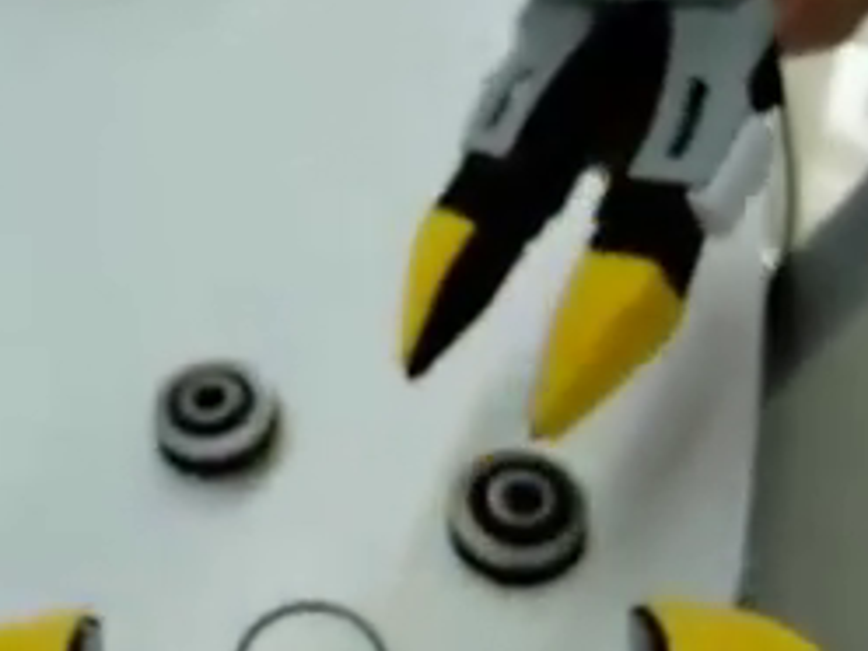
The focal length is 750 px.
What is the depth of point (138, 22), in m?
0.564
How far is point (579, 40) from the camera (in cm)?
21.1
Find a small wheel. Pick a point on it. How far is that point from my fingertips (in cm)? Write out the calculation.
Where the fingertips would meet: at (373, 621), depth ≈ 11.6 cm
Small wheel: at (211, 411), depth ≈ 24.4 cm
Forward = object depth - fingertip depth = 24.4 - 11.6 = 12.8 cm
Right of the fingertips ≈ -5.1 cm
Down from the fingertips ≈ -1.2 cm
Straight-line distance = sqrt(forward^2 + right^2 + down^2) = sqrt(12.8^2 + (-5.1)^2 + (-1.2)^2) = 13.8 cm
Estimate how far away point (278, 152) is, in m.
0.399
